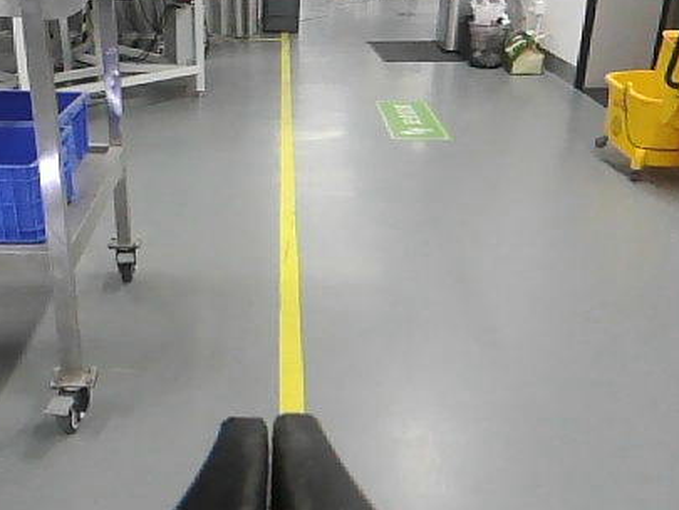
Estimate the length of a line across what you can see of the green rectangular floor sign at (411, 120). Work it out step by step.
Physical span ≈ 28.5 cm
Endpoints: (383, 120), (440, 120)
Apparent span = 440 − 383 = 57 px
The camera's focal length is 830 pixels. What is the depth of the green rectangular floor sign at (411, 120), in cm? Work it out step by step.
Depth = focal length × physical span ÷ apparent span = 830 × 28.5 ÷ 57 = 415.0 cm
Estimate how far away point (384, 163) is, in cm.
352.6
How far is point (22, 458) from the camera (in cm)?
166.9
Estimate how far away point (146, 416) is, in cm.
180.8
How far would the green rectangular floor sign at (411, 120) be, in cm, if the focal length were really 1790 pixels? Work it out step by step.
Depth = focal length × physical span ÷ apparent span = 1790 × 28.5 ÷ 57 = 895.0 cm
